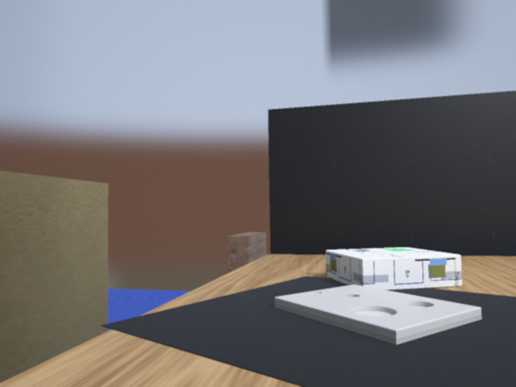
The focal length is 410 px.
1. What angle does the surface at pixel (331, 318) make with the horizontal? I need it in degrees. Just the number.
89
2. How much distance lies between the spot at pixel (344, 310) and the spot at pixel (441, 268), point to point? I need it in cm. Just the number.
17.0
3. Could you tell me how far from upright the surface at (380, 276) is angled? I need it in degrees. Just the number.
0
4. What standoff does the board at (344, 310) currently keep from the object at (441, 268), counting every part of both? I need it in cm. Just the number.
1.1
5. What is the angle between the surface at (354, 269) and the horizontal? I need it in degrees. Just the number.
90
